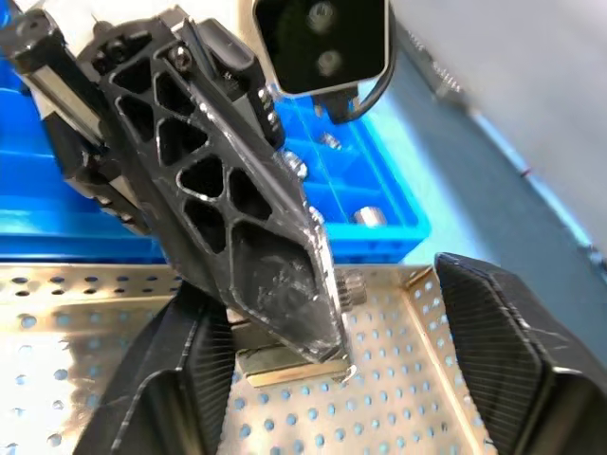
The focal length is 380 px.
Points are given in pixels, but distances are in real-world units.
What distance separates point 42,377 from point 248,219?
0.174 meters

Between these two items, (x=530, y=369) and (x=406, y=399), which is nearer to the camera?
(x=530, y=369)

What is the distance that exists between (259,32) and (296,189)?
8.1 centimetres

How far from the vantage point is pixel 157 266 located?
20.3 cm

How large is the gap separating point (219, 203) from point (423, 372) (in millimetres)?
264

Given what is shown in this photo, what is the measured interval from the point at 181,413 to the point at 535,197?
2.232 feet

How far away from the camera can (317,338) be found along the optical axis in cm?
6.6

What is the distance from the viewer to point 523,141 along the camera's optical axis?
614mm

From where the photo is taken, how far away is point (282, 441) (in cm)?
21.1

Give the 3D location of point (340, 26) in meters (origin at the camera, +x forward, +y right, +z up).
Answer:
(0.125, 0.013, 0.068)

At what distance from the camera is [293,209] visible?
68mm

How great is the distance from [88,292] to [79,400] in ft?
0.179

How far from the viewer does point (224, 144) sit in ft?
0.232

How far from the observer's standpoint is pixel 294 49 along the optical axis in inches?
5.12

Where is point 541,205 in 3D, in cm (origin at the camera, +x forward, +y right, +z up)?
(59.7, 37.9, 3.8)

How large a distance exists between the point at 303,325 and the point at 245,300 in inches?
0.44

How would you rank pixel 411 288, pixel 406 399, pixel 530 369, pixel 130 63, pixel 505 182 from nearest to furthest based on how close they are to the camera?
pixel 530 369 < pixel 130 63 < pixel 406 399 < pixel 411 288 < pixel 505 182

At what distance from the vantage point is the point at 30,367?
0.588 ft

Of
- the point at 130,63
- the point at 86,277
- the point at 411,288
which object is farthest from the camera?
the point at 411,288

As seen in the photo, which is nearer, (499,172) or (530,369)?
(530,369)

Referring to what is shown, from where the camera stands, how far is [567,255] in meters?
0.529

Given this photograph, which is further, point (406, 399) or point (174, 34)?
point (406, 399)

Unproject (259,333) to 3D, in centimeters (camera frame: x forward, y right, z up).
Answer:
(8.4, -0.9, -2.3)
